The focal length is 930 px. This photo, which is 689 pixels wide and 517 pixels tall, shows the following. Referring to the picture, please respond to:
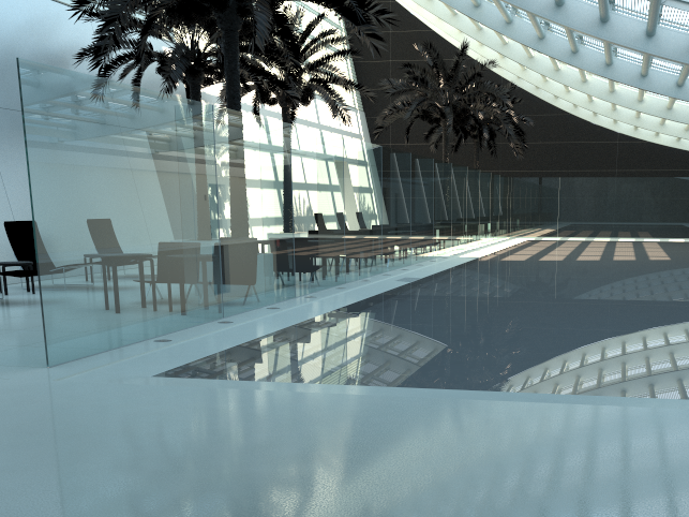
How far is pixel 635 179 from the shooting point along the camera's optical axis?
41.9 metres

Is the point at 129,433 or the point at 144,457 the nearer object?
the point at 144,457

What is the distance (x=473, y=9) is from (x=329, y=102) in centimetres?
451

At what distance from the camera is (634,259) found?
26872 millimetres

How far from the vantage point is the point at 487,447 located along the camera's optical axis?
5634mm

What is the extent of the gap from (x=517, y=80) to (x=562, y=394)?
38.0m

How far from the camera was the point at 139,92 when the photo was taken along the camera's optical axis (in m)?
10.6

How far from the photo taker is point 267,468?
526cm

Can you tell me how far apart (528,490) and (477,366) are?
4178 millimetres

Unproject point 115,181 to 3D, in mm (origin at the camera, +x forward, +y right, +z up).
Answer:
(10064, -2310, 733)

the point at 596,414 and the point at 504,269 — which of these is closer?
the point at 596,414

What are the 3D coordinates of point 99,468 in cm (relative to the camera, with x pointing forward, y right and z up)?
(533, -140, -119)

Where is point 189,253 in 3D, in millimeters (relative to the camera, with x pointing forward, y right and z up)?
(11635, -1851, 30)

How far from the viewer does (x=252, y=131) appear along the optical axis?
13.6 meters

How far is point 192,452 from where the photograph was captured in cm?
566

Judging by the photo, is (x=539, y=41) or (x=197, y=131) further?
(x=539, y=41)

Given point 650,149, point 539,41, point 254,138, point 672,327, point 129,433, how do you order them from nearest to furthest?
point 129,433 → point 672,327 → point 254,138 → point 539,41 → point 650,149

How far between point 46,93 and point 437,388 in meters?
4.38

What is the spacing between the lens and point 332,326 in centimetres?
1198

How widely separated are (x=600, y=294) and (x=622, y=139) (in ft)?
94.9

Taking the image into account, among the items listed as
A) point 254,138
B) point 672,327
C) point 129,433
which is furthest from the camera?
point 254,138

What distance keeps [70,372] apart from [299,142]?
7.75 m

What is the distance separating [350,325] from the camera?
12.1 metres
